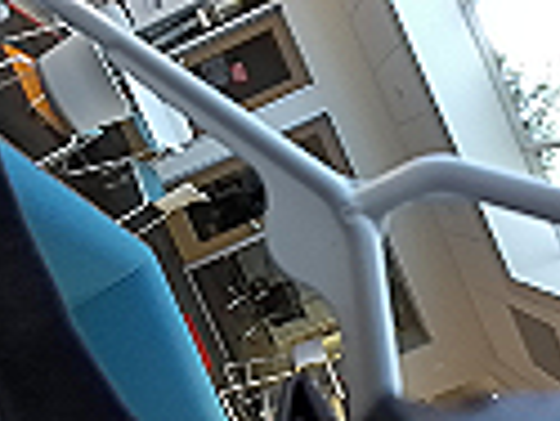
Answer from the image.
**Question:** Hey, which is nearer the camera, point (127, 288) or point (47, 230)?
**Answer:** Point (47, 230).

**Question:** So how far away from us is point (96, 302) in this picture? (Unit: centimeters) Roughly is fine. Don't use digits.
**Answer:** One hundred thirty-two centimetres.

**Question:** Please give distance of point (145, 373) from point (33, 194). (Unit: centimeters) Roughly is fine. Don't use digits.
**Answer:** Seventy centimetres.

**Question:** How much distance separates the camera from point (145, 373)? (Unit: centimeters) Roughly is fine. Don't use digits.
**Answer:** One hundred thirty centimetres.

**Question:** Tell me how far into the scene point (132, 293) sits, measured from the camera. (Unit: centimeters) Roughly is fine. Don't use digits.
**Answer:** One hundred thirty-four centimetres.

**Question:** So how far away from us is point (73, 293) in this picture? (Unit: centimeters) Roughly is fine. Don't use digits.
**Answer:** One hundred twenty-two centimetres.

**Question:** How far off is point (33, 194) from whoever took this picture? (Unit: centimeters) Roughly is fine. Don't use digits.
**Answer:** Ninety-seven centimetres.

